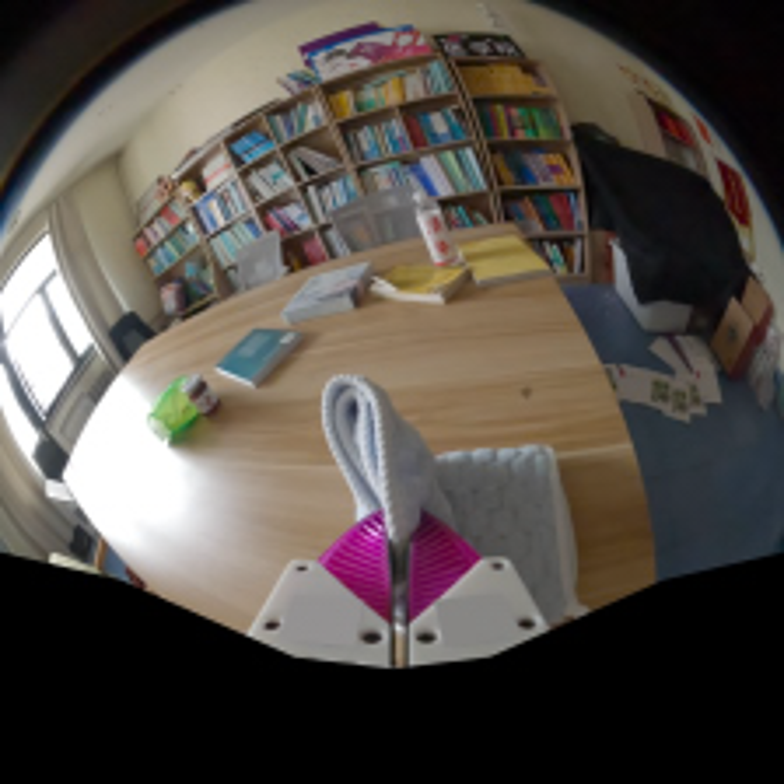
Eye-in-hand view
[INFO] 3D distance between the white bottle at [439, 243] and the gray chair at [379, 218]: 37.2 inches
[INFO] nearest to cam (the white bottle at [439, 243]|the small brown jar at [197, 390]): the small brown jar
